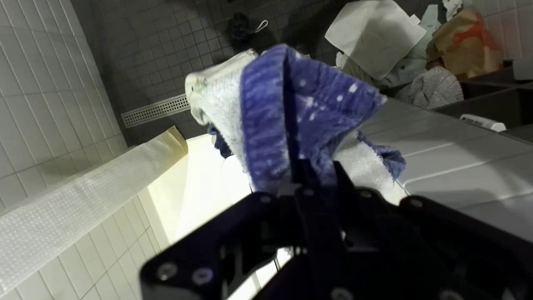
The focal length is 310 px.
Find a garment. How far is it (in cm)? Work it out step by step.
Position in the image: (267, 98)
Edges: (246, 172), (313, 60)
Size in pixels = sqrt((313 - 246)^2 + (172 - 60)^2) = 131 px
Real size ≈ 7.0 cm
Distance from the camera = focal length * real size / size in pixels = 310 * 7.0 / 131 = 16.6 cm
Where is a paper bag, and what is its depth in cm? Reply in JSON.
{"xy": [463, 49], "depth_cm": 97.5}
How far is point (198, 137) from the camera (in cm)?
144.9
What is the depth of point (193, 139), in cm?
144.9
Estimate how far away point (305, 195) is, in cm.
12.5
